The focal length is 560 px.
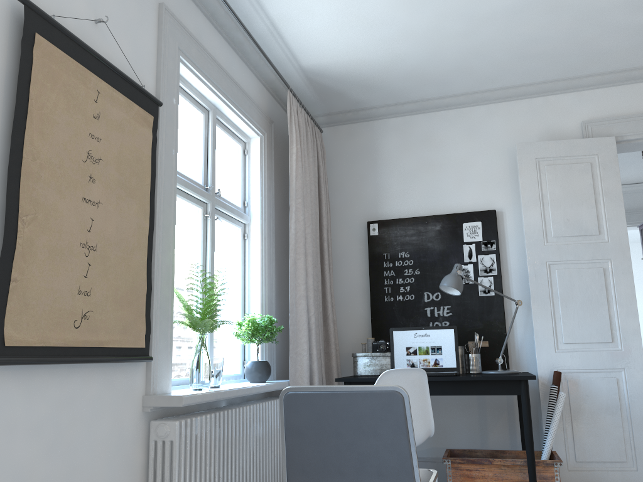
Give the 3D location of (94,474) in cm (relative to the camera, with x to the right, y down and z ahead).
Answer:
(-79, 78, 195)

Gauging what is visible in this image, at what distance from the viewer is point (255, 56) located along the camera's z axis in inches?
140

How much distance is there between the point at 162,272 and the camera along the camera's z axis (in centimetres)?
242

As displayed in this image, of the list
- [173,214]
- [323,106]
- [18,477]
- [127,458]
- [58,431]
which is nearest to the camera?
[18,477]

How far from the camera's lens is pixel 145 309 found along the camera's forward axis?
2261mm

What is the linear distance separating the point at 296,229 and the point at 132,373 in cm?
166

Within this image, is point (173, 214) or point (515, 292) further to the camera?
point (515, 292)

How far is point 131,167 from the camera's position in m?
2.23

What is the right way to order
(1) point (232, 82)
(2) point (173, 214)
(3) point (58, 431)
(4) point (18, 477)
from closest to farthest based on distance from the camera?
(4) point (18, 477)
(3) point (58, 431)
(2) point (173, 214)
(1) point (232, 82)

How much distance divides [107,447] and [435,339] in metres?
2.25

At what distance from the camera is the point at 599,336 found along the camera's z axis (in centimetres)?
364

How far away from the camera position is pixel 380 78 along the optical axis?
3.94 meters

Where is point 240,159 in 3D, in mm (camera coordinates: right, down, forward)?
(-535, -602, 3661)

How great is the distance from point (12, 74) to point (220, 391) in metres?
1.51

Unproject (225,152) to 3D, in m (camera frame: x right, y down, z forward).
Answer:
(-0.60, -0.62, 3.48)

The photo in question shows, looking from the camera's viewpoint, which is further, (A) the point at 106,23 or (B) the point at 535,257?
(B) the point at 535,257

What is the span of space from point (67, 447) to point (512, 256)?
10.3ft

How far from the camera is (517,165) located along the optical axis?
155 inches

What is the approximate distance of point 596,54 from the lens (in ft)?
12.1

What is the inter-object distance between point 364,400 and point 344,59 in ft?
8.53

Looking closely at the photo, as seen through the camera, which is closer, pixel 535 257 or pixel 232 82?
pixel 232 82

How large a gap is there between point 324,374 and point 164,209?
1.76 metres

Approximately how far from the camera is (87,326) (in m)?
1.92
